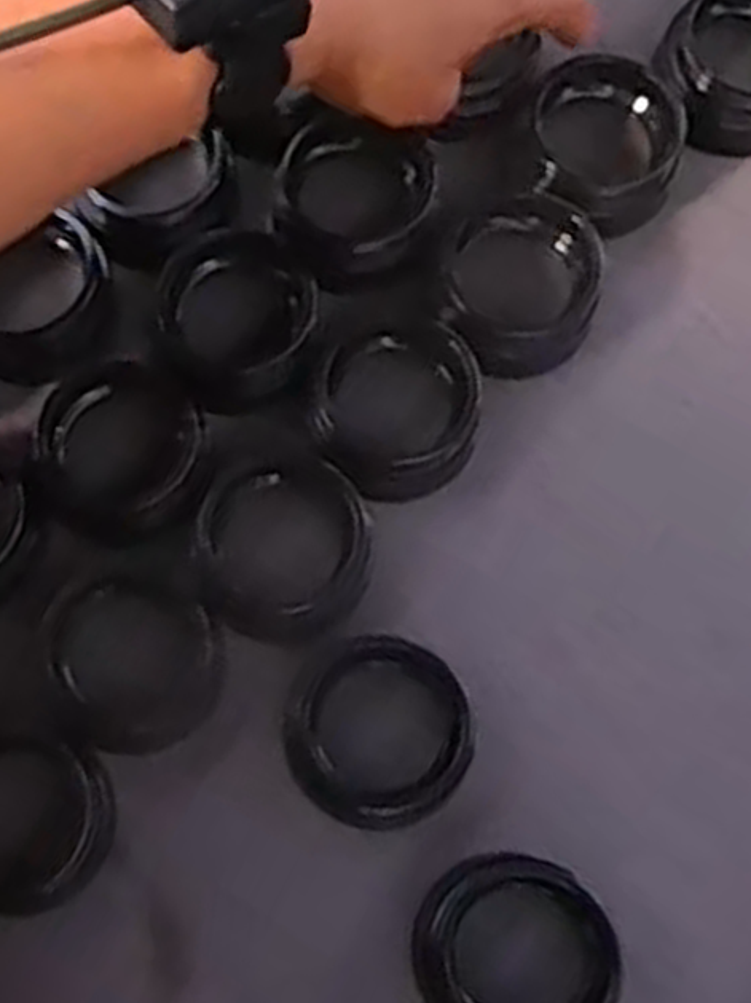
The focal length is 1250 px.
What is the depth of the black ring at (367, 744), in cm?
44.0
